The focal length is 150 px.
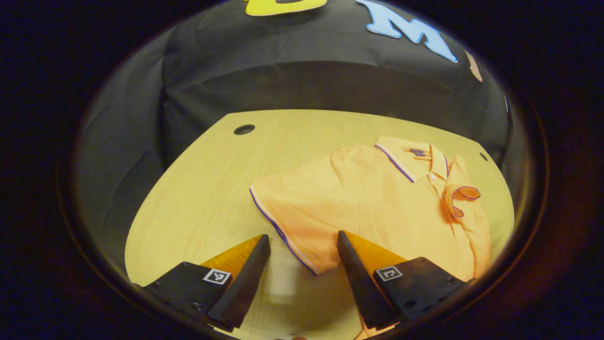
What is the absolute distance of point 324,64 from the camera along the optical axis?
33.2 cm

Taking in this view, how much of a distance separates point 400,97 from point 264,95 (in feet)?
1.470

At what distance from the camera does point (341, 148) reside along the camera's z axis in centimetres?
26.3

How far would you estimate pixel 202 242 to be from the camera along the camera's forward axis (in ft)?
0.442

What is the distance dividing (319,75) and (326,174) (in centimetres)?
36.0

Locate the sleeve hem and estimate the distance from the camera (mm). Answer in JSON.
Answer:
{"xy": [278, 229], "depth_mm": 147}

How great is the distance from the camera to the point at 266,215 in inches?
6.31

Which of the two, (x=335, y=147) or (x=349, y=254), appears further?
(x=335, y=147)

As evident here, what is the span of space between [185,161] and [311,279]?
333 millimetres

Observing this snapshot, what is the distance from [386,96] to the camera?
364 mm

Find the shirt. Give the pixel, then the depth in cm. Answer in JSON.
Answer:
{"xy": [373, 208], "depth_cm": 16.8}

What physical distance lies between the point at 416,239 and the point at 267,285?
0.174 m

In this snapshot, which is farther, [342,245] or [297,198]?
[297,198]

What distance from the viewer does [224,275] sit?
5.9cm

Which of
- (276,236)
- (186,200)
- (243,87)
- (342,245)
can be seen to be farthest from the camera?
(243,87)

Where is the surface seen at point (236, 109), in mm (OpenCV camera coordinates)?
(-236, -260, 465)

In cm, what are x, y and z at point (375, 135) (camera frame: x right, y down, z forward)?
(16.6, -9.6, 30.2)

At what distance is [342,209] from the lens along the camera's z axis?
170 mm

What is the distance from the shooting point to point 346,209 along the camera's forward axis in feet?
0.558
